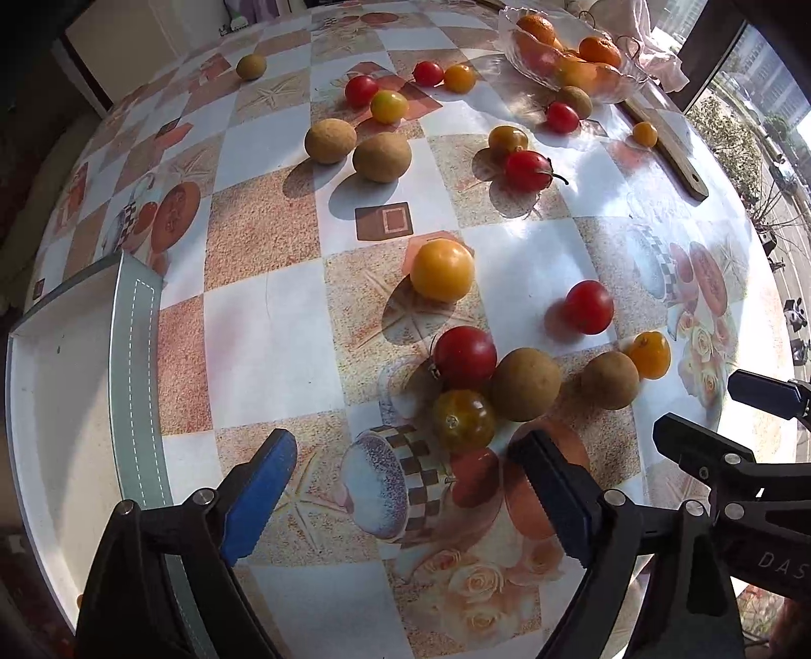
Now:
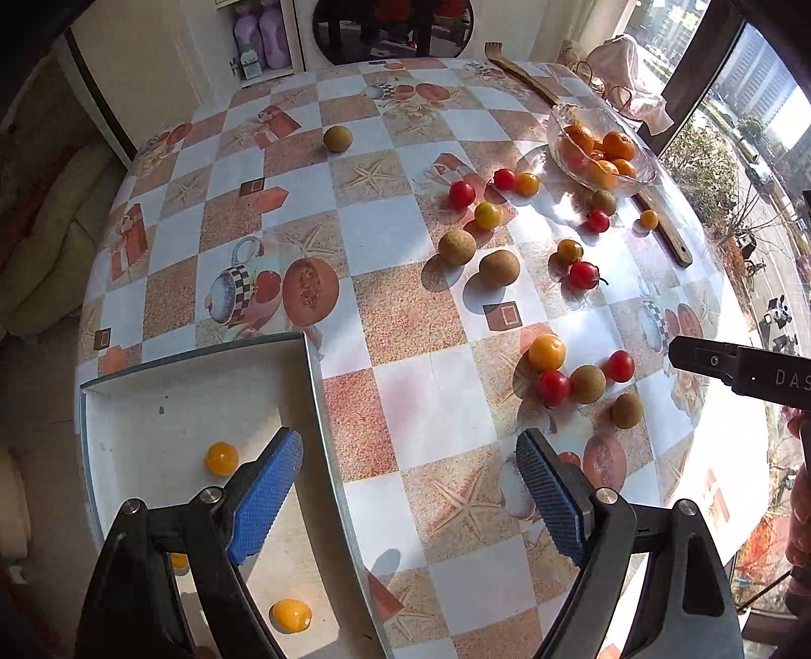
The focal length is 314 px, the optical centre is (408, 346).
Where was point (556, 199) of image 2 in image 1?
[505, 97]
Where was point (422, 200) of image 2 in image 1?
[317, 106]
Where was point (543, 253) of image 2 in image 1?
[468, 146]
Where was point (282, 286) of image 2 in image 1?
[156, 214]
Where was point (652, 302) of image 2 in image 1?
[650, 228]
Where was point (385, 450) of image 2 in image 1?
[202, 399]
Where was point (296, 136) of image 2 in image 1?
[223, 75]
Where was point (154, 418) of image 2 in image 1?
[55, 359]
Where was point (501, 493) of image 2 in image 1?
[346, 491]
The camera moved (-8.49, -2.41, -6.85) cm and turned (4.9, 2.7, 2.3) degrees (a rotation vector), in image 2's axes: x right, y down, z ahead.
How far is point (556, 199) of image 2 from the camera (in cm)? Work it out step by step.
Match in image 1: (505, 97)
Lens distortion: too large to triangulate
Depth by eye ≈ 24.3 cm
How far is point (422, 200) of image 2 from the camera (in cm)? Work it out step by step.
Match in image 1: (317, 106)
Lens distortion: too large to triangulate
Depth by eye ≈ 23.4 cm
